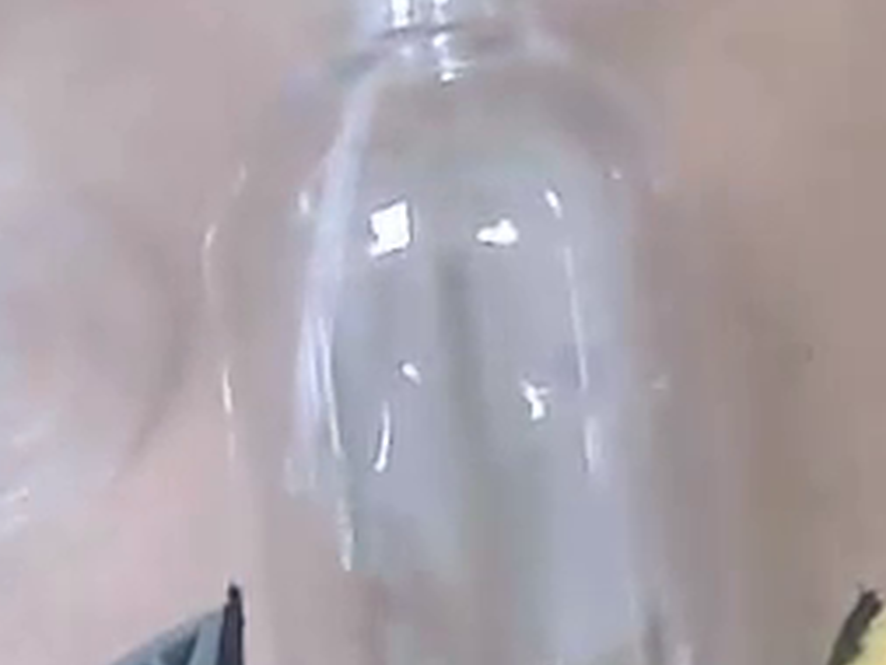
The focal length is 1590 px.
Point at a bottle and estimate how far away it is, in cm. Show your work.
Pixel: (435, 267)
Edges: (265, 588), (675, 534)
Size in the image = sqrt((675 - 265)^2 + (588 - 534)^2) = 414 px
Real size: about 4.1 cm
Depth = focal length * real size / size in the image = 1590 * 4.1 / 414 = 15.7 cm
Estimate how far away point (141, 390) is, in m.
0.16
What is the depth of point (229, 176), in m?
0.16
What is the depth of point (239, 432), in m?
0.16
